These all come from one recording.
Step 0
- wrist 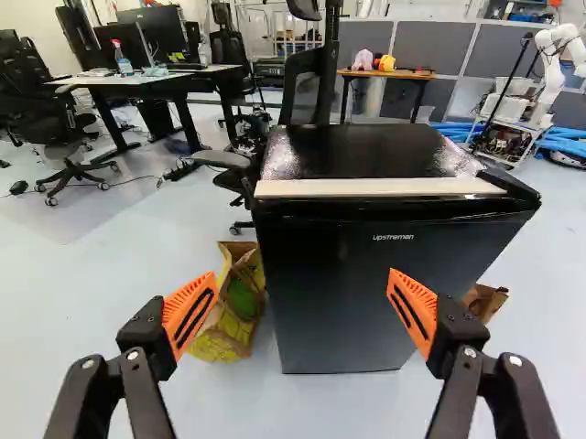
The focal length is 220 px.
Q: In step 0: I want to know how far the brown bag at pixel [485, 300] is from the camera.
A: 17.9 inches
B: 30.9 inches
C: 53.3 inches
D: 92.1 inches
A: B
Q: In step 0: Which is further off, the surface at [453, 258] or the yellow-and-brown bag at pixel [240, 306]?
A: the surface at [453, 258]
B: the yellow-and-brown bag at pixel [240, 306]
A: B
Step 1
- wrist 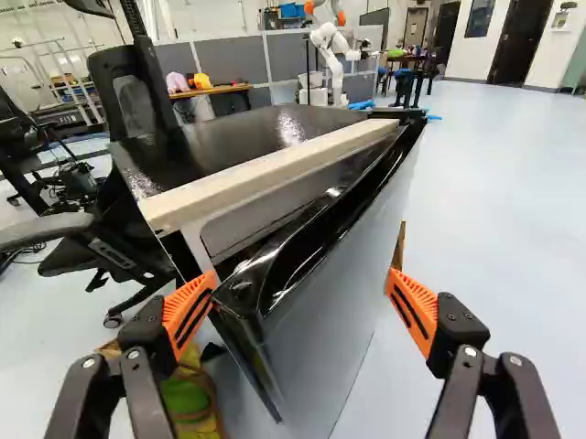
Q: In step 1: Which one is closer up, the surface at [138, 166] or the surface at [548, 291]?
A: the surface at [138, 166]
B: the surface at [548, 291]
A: A
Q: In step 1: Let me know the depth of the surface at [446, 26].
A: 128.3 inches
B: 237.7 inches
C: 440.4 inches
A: B
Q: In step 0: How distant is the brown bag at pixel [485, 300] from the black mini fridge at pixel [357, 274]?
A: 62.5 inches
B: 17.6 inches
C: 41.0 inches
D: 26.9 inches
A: D
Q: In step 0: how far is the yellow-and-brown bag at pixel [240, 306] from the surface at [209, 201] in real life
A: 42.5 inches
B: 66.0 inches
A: A
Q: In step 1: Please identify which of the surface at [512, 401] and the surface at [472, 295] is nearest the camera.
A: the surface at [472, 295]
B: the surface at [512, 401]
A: B
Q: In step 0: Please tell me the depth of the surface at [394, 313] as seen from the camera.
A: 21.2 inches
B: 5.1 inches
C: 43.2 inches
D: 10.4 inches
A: A
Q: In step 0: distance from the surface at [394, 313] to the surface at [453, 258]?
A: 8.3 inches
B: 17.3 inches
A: A
